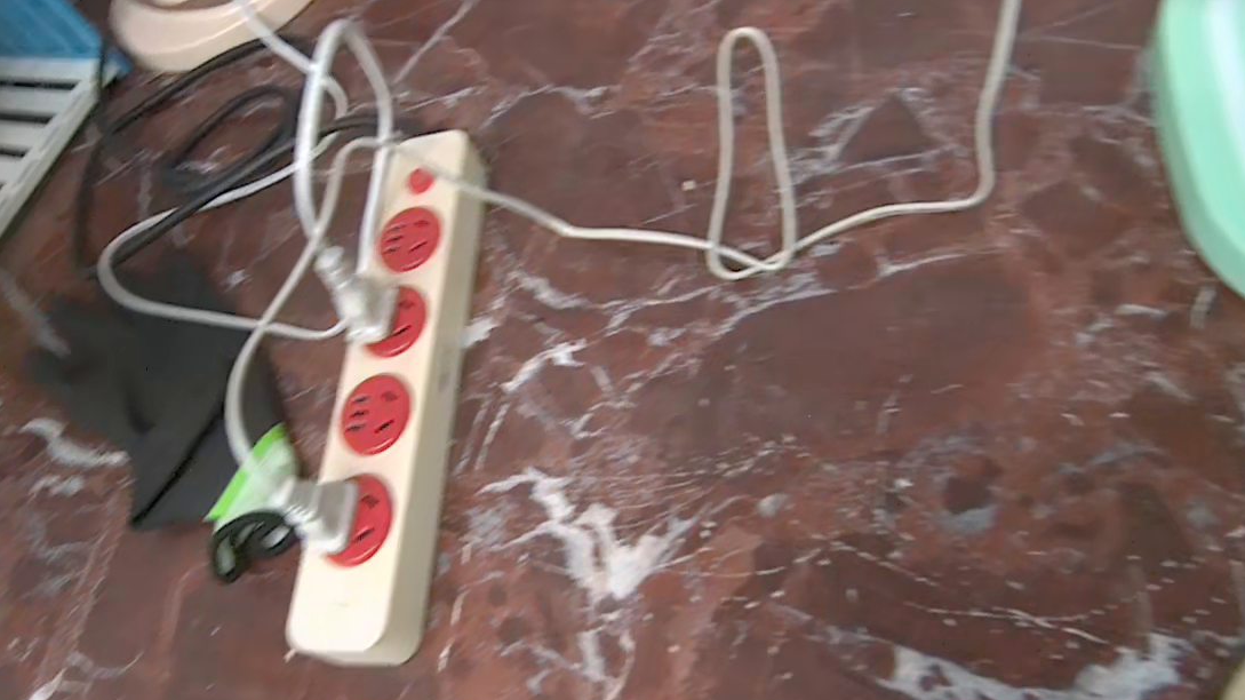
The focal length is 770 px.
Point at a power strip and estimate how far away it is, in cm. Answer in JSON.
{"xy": [357, 618], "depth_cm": 30.5}
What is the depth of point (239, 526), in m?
0.347
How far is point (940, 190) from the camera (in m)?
0.348
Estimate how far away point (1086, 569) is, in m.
0.263
